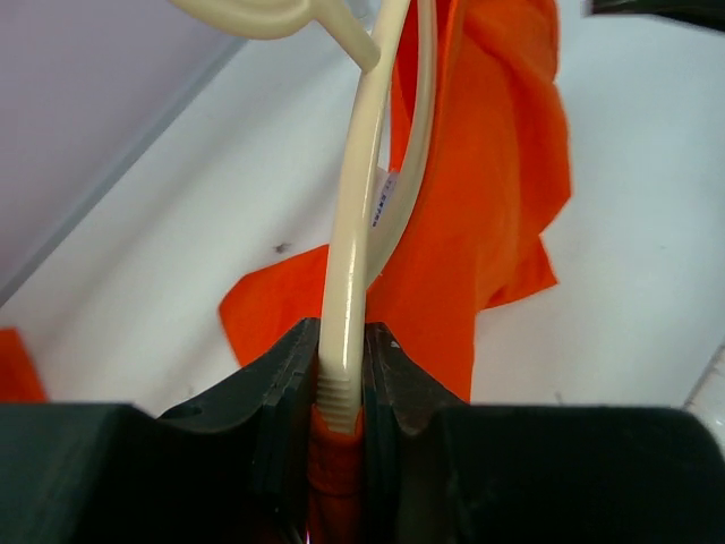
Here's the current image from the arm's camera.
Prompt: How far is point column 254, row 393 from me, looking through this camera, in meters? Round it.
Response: That's 0.08 m.

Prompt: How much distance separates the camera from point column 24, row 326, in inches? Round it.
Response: 22 in from the camera.

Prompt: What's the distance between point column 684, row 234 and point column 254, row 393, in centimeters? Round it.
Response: About 54 cm apart.

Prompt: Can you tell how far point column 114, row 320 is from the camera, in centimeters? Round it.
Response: Depth: 55 cm.

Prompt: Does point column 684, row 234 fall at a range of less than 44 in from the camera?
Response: Yes

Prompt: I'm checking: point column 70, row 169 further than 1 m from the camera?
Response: No

